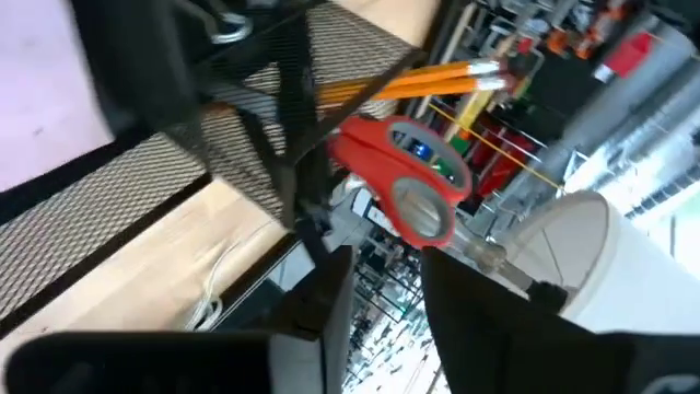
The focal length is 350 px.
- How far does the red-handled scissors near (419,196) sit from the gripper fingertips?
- about 9 centimeters
